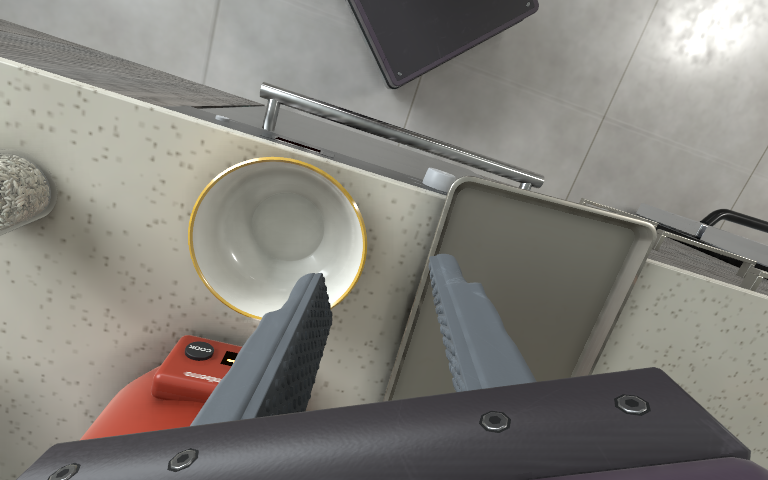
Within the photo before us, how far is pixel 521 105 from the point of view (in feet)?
4.210

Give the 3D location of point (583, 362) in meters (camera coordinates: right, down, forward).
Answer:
(0.234, 0.144, 0.483)

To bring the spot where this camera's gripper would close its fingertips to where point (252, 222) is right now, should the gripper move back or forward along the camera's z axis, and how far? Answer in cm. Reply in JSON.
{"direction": "forward", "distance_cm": 21.3}

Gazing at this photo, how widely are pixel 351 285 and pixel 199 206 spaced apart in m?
0.143

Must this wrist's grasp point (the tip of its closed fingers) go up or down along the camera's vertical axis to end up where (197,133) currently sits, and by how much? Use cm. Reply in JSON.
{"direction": "up", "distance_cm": 11.9}

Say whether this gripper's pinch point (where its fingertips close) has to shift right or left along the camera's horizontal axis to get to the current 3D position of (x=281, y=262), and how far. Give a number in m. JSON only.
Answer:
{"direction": "left", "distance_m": 0.101}

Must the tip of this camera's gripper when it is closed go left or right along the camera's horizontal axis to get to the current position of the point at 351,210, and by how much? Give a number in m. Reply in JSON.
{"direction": "left", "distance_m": 0.026}

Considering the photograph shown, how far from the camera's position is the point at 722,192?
1.431 metres

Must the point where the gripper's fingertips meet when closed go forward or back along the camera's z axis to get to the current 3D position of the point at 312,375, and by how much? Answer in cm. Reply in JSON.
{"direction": "back", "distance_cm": 4.3}

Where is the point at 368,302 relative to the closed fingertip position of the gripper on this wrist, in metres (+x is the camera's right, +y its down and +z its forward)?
(-0.015, 0.045, 0.257)

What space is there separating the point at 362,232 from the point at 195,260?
0.144 metres

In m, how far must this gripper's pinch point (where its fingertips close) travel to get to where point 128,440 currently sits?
0.120

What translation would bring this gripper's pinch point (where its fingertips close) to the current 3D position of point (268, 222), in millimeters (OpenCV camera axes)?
(-110, -39, 214)

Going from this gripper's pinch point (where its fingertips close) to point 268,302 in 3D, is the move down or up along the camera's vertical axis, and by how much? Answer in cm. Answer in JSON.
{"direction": "down", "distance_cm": 3.7}

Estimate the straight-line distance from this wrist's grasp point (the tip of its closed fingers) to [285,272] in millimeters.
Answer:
245

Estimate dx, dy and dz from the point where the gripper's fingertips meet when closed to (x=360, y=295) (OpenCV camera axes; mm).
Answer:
(-23, 37, 254)

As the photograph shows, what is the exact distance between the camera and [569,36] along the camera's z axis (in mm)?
1231

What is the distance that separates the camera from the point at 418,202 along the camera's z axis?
41.1cm

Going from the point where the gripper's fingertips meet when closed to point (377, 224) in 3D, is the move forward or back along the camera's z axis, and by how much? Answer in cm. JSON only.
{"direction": "forward", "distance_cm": 23.0}

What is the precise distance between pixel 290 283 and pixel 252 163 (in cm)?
13.2
